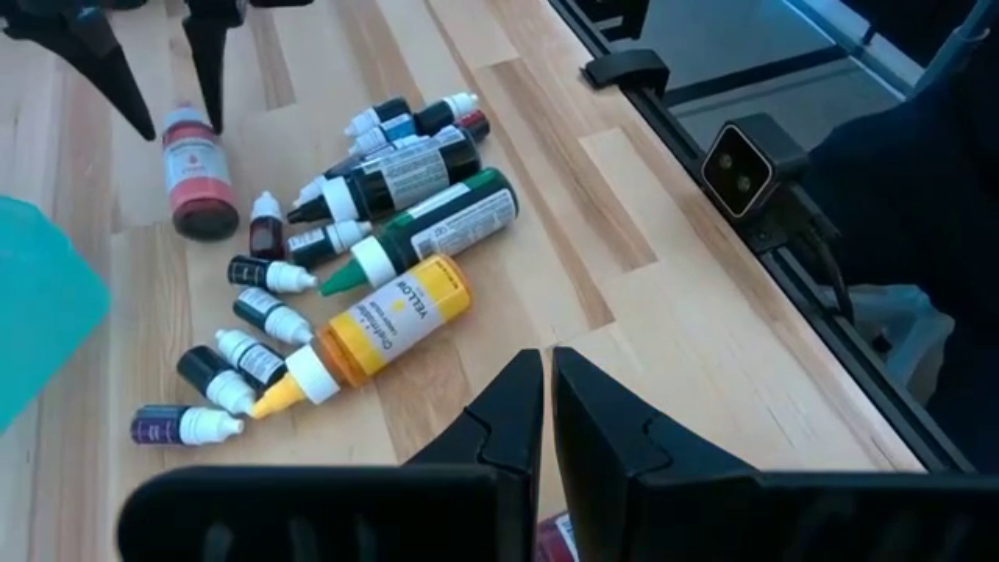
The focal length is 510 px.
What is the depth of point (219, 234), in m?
0.301
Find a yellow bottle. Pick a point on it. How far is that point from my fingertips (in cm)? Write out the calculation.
Where the fingertips would meet: pixel (549, 373), depth ~ 11.0 cm
Yellow bottle: pixel (369, 334), depth ~ 24.3 cm
Forward = object depth - fingertip depth = 24.3 - 11.0 = 13.3 cm
Right of the fingertips ~ -7.4 cm
Down from the fingertips ~ 0.5 cm
Distance = sqrt(forward**2 + right**2 + down**2) = sqrt(13.3**2 + (-7.4)**2 + 0.5**2) = 15.2 cm
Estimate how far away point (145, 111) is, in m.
0.306
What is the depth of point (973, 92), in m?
0.524
